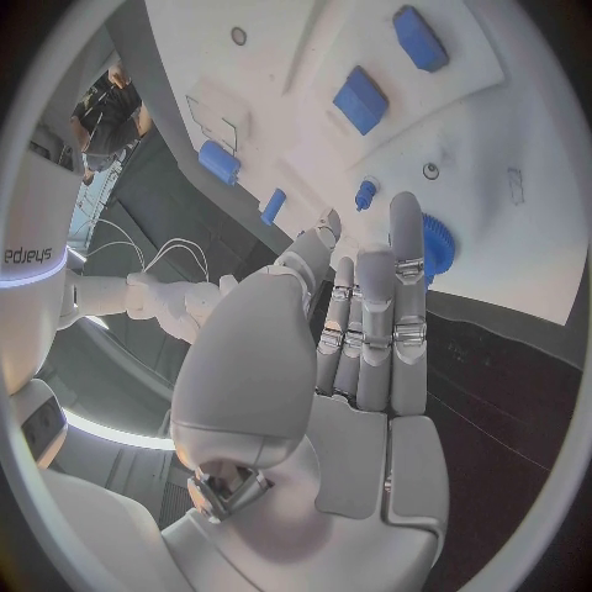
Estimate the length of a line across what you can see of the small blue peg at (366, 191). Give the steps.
Real span ≈ 2.3 cm
Edge pixels: (357, 210), (372, 181)
Span in the image = √((372 - 357)² + (210 - 181)²) = 33 px
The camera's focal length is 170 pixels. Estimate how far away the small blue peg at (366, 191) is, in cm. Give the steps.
Depth = focal length × real span / span in the image = 170 × 2.3 / 33 = 11.8 cm
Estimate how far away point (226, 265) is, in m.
1.235
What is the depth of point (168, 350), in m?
1.148
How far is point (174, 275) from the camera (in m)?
1.028
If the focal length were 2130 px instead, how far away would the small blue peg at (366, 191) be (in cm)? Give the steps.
Depth = focal length × real span / span in the image = 2130 × 2.3 / 33 = 148.5 cm
